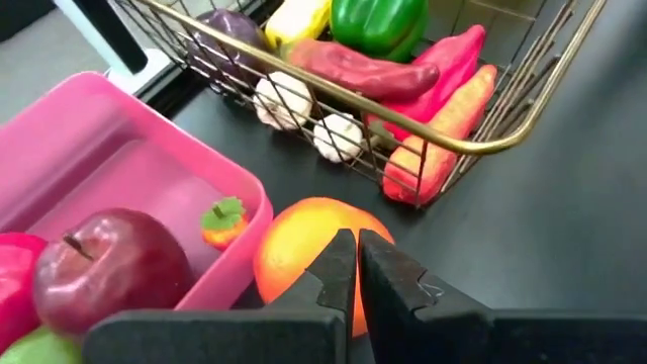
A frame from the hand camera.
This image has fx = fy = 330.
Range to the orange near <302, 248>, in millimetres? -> Close to 153 millimetres.
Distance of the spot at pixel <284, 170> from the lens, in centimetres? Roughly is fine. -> Roughly 26 centimetres.
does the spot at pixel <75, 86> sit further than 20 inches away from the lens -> nope
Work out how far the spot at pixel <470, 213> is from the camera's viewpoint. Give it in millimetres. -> About 223 millimetres.
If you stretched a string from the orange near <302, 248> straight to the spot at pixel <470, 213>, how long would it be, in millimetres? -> Roughly 130 millimetres.
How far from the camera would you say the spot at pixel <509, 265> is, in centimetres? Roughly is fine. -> Approximately 21 centimetres.
